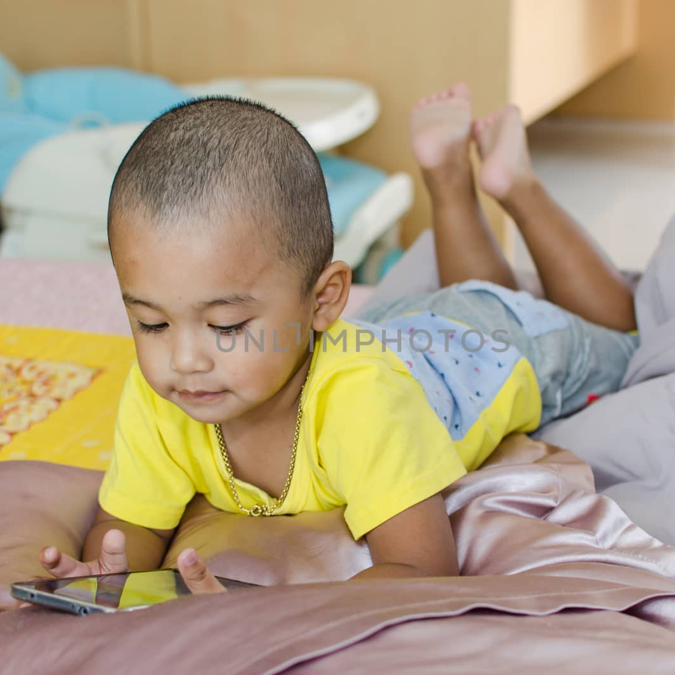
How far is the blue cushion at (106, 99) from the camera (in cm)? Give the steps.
Edge pixels: (24, 96), (191, 96)
True size: about 24.1 cm
Size in the image = 191 - 24 = 167 px
Focal length: about 2230 px
Distance from the camera = focal length * true size / size in the image = 2230 * 24.1 / 167 = 321.8 cm
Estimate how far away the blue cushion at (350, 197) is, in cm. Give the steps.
Edge pixels: (338, 156), (338, 236)
True size: about 10.2 cm
Size in the image = 236 - 156 = 80 px
Distance from the camera = focal length * true size / size in the image = 2230 * 10.2 / 80 = 284.3 cm
